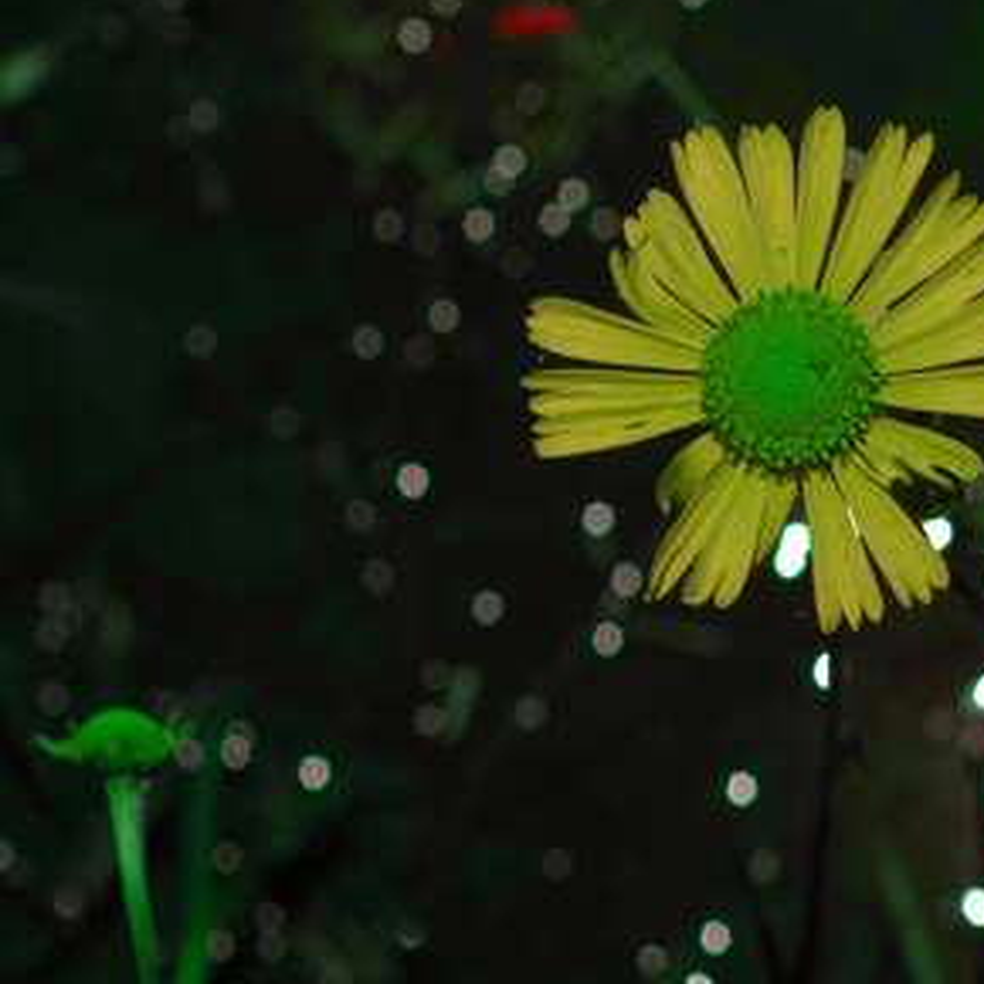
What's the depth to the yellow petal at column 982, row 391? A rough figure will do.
0.17 m
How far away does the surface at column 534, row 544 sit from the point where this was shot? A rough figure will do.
0.29 m
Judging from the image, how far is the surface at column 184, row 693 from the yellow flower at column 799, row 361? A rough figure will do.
0.14 m
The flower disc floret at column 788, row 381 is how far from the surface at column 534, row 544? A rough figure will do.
0.12 m
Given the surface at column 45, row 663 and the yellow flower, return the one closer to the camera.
the yellow flower
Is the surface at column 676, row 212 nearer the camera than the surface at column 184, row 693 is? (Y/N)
Y
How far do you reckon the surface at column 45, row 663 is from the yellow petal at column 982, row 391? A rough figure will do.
0.16 m
